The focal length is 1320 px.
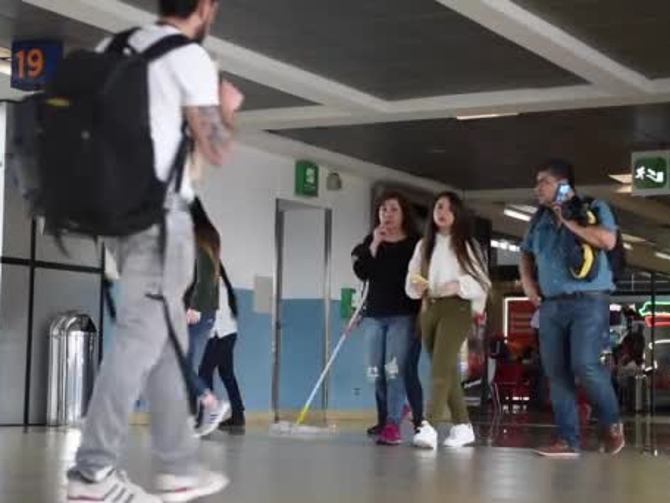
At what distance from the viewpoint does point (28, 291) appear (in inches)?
485

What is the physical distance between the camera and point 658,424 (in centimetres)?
1661

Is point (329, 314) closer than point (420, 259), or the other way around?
point (420, 259)

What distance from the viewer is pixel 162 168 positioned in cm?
344

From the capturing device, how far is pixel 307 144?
1541cm

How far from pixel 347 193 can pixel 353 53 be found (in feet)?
20.5

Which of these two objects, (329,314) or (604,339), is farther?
(329,314)

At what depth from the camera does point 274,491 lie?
14.9ft

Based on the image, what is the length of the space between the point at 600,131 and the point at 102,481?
11.8 meters

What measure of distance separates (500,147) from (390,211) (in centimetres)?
741

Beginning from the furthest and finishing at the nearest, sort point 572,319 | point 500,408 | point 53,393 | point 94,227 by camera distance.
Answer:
point 500,408, point 53,393, point 572,319, point 94,227

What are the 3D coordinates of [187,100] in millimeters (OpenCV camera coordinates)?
(-386, -394, 3444)

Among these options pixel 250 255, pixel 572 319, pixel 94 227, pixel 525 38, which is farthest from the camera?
pixel 250 255

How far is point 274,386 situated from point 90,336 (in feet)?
13.3

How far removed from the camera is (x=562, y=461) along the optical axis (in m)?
6.92

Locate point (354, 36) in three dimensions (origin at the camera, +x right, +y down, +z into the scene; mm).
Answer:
(158, -1716, 10511)

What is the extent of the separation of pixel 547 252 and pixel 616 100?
5.29 m

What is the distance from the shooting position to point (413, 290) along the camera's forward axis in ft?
26.8

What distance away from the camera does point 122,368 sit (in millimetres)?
3494

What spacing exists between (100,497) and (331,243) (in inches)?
539

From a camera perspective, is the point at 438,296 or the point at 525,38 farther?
the point at 525,38

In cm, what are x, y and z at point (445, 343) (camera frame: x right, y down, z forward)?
(67, 56, 799)

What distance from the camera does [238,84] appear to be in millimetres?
12215
